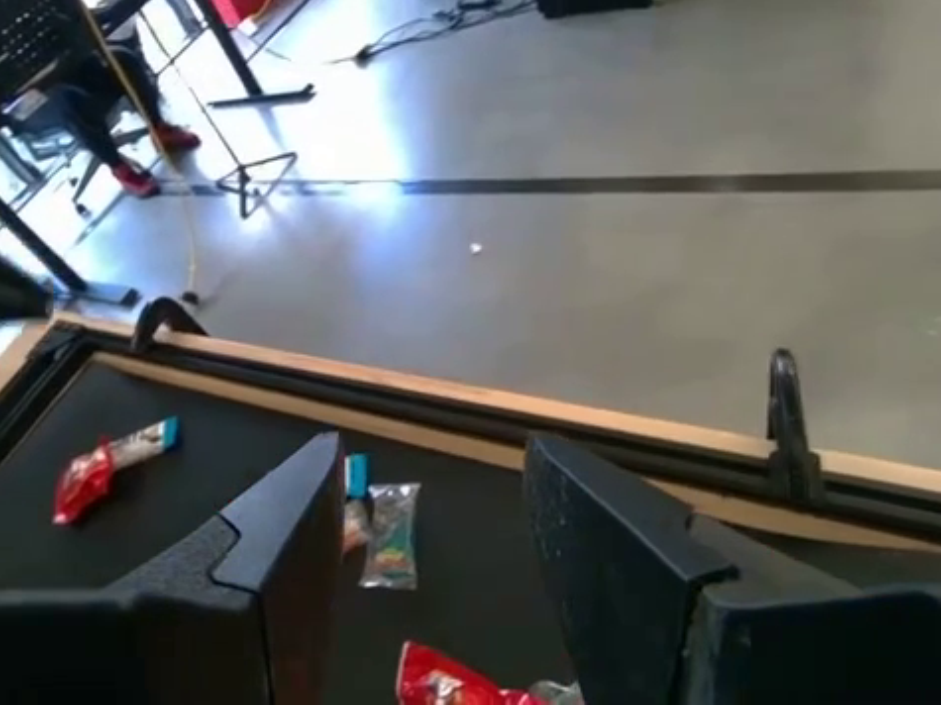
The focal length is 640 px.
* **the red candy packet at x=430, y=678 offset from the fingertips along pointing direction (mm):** 177
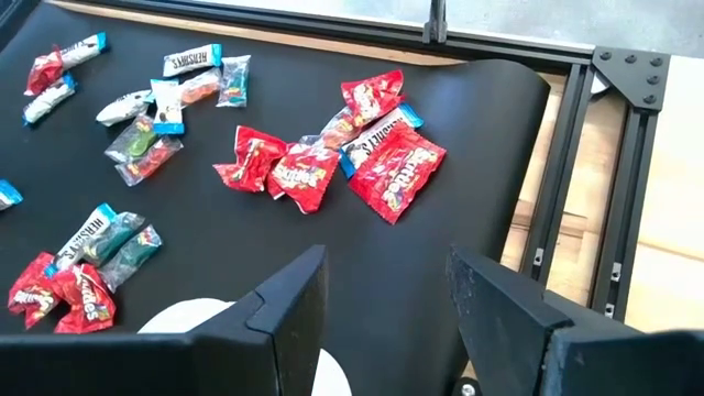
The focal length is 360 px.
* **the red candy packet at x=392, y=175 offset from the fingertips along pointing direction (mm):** 225
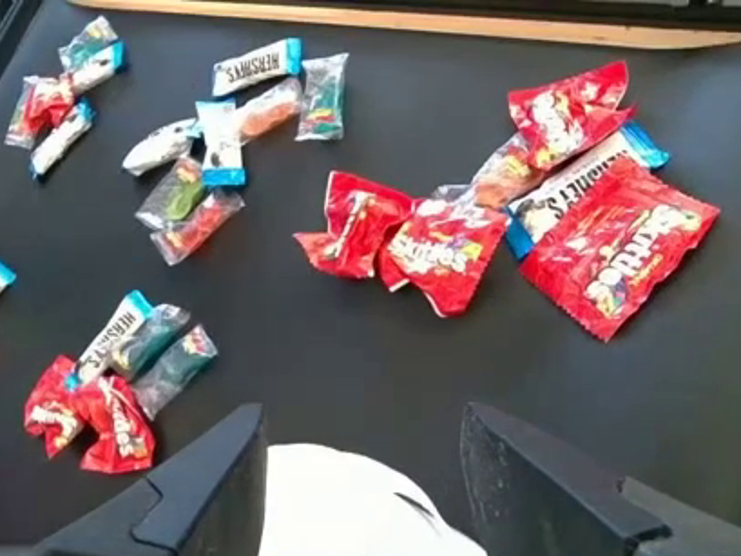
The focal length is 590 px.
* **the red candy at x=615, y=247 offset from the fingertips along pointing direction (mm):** 206
